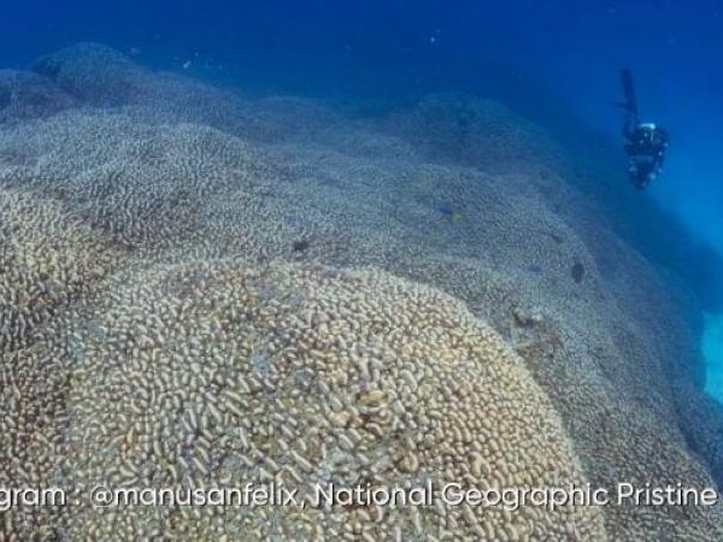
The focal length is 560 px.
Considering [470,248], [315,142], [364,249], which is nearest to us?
[364,249]

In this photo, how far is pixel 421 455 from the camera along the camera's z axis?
3213 millimetres

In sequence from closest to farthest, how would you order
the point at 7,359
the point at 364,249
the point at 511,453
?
the point at 511,453
the point at 7,359
the point at 364,249

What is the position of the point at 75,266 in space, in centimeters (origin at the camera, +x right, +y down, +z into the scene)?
(-253, -4, 486)

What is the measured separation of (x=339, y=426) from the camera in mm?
3228

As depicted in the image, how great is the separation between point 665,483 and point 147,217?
580 centimetres

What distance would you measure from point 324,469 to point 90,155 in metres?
5.83

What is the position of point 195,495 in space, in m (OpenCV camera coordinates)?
(-0.96, 1.31, 3.22)

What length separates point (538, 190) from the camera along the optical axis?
12.3 meters

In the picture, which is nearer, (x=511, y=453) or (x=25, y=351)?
(x=511, y=453)

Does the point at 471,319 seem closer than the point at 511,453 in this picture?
No

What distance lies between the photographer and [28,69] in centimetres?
1423

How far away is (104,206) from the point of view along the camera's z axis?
5850 mm

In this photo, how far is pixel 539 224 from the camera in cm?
963

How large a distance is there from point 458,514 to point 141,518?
1.84m

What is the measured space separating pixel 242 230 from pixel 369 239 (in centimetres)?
160

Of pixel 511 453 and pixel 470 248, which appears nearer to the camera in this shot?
pixel 511 453

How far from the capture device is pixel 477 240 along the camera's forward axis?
8818 millimetres

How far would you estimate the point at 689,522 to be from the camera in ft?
16.3

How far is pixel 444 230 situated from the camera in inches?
340

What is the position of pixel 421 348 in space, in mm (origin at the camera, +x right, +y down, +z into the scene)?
(394, 514, 3713)

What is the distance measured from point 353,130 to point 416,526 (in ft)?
38.1

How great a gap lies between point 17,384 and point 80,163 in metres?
3.69
